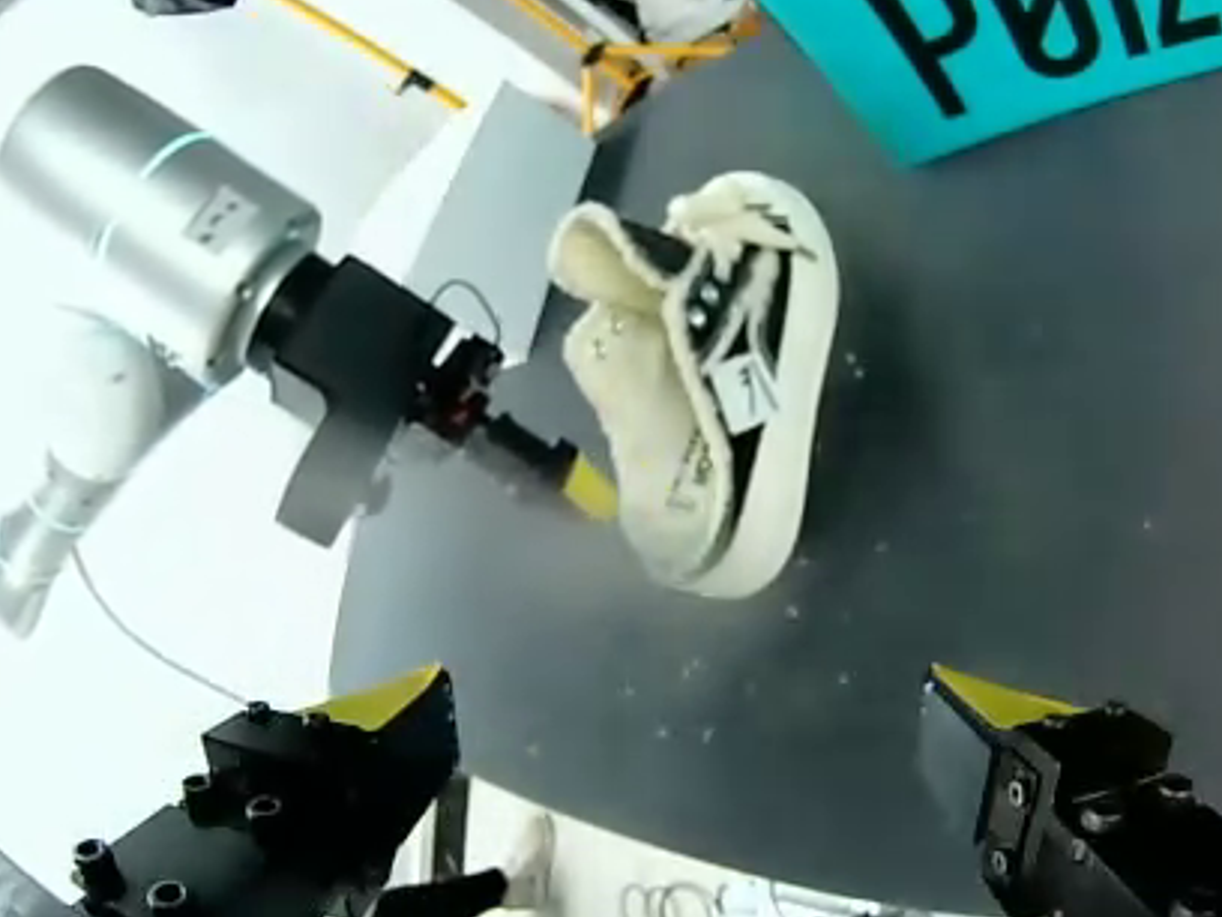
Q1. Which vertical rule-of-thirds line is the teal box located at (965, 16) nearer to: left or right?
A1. Right.

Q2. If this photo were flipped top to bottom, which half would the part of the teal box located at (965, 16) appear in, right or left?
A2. Right.

